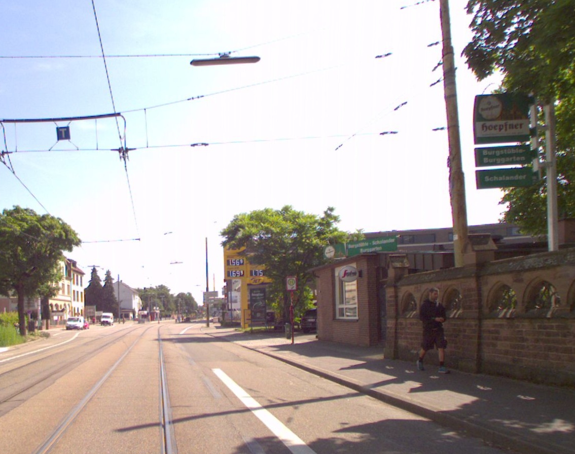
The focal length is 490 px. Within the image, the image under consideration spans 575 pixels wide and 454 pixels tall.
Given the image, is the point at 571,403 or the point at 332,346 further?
the point at 332,346

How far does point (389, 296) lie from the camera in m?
15.1

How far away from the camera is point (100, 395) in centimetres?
887

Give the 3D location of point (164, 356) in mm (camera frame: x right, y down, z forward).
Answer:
(-4750, 4894, 18305)

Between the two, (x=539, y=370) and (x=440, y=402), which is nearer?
(x=440, y=402)

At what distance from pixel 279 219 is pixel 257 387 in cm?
2635

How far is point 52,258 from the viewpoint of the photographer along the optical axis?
34890mm

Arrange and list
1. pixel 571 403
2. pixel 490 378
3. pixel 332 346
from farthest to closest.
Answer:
1. pixel 332 346
2. pixel 490 378
3. pixel 571 403

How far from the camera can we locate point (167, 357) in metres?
17.6

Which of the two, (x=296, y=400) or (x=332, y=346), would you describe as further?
(x=332, y=346)

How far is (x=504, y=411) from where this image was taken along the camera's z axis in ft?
25.1

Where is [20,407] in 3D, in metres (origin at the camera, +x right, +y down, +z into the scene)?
(-4.56, 3.02, 7.37)

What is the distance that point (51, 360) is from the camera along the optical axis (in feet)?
55.4

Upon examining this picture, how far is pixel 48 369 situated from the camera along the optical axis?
1358 centimetres

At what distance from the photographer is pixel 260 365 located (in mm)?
14846

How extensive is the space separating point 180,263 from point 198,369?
48.2m

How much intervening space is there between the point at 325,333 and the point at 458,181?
1158 centimetres

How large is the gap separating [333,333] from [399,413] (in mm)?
14573

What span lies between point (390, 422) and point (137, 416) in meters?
3.68

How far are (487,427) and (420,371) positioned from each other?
17.3 ft

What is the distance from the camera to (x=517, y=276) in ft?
34.7

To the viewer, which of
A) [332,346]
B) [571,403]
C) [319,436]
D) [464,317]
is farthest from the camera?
[332,346]

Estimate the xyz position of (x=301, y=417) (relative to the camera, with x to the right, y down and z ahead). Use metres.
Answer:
(0.20, 2.77, 7.27)
